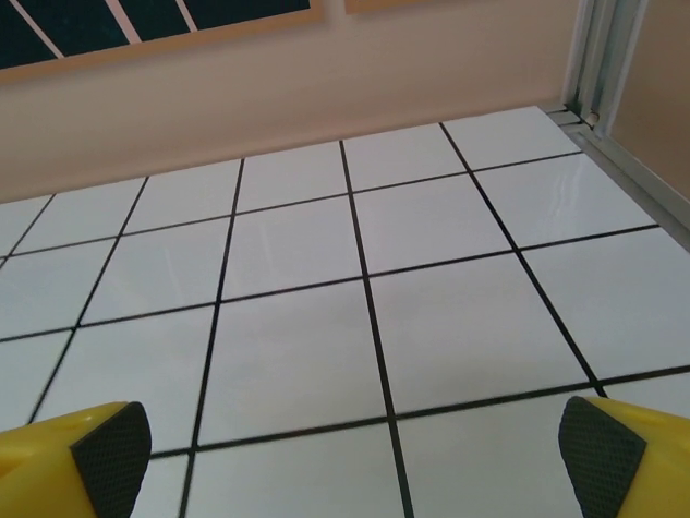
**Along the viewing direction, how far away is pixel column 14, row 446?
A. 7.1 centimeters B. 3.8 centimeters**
A

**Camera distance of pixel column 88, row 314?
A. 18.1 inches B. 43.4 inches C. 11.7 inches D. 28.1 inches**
C

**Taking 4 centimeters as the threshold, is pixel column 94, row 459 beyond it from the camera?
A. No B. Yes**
B

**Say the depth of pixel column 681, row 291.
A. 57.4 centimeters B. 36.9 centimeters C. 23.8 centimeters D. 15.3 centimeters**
C

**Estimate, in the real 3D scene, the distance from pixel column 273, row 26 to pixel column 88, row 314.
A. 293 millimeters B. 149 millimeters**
A

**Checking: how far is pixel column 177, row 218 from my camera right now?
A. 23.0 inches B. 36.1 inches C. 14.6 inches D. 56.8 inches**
C

